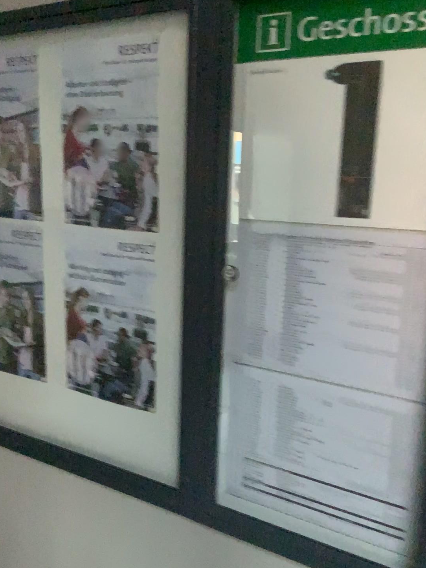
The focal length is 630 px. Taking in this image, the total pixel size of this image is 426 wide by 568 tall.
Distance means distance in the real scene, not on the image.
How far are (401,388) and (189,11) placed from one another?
2.76 ft

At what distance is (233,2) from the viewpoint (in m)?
1.22

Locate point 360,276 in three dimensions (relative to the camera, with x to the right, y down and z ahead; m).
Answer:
(0.27, -0.01, 1.16)

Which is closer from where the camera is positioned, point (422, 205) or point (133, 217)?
point (422, 205)

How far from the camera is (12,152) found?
5.44 feet

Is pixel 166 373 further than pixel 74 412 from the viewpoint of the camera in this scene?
No

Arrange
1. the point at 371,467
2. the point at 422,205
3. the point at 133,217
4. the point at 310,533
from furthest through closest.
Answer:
the point at 133,217 → the point at 310,533 → the point at 371,467 → the point at 422,205

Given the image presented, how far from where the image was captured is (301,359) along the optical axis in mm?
1254

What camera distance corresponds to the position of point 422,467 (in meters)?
1.12

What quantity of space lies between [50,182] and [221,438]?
30.1 inches

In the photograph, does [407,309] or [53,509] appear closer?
[407,309]

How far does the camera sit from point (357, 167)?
3.74 ft

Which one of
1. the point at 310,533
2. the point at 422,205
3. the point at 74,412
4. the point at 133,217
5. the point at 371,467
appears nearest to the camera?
the point at 422,205

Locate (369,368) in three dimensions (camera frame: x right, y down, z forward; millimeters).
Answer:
(294, 158, 1175)

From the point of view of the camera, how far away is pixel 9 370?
1773 millimetres

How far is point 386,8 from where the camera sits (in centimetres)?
108

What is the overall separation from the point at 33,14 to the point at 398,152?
3.16 ft

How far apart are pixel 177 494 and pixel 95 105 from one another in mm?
921

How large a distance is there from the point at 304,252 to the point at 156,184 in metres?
0.39

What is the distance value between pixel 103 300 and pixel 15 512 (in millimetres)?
786

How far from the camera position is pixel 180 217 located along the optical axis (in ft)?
4.50

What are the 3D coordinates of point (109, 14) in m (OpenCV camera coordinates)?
(-0.23, -0.59, 1.40)

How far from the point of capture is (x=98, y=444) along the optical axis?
63.8 inches
